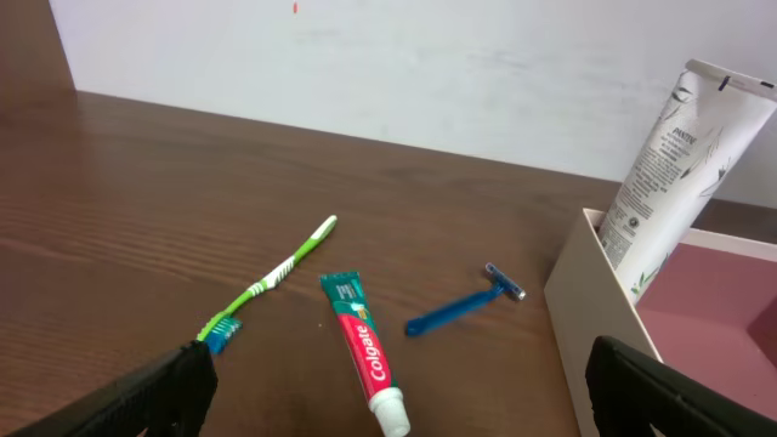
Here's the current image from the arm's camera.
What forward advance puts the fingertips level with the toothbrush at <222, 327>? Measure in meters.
I'd say 0.14 meters.
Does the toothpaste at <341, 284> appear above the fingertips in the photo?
Yes.
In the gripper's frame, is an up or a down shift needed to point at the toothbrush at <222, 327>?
Go down.
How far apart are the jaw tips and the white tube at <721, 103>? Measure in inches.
That's about 10 inches.
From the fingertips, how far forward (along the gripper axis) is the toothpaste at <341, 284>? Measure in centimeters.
The toothpaste at <341, 284>: 20 centimeters.
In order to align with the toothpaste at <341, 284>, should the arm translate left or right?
Left, that's it.
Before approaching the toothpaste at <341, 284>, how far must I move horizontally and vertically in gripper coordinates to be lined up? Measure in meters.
It's 0.04 meters left and 0.12 meters down in the gripper's frame.
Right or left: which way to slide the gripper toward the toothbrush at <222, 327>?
Left, judging by the image.
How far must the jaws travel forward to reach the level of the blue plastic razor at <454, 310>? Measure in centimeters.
Roughly 19 centimeters.
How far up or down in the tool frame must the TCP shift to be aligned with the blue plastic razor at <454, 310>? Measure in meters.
It's 0.14 meters down.
